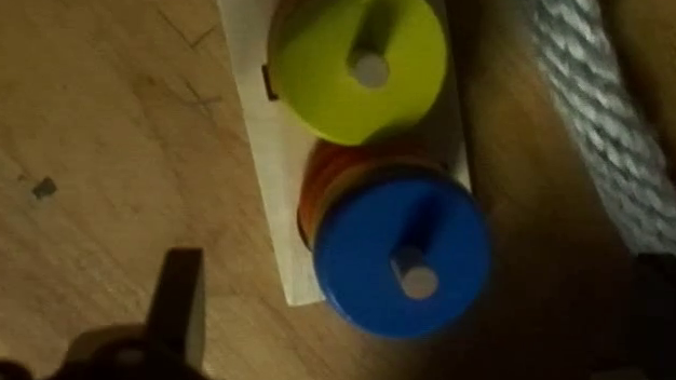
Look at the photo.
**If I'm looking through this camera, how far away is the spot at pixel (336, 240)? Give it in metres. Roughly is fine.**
~0.16 metres

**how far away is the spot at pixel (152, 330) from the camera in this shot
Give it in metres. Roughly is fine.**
~0.12 metres

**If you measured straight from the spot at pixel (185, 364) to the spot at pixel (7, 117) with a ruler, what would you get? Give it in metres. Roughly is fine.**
~0.11 metres

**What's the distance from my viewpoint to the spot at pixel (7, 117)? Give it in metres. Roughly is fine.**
~0.19 metres

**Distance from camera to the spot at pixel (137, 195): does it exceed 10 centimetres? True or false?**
true

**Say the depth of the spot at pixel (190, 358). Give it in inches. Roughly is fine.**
~5 inches

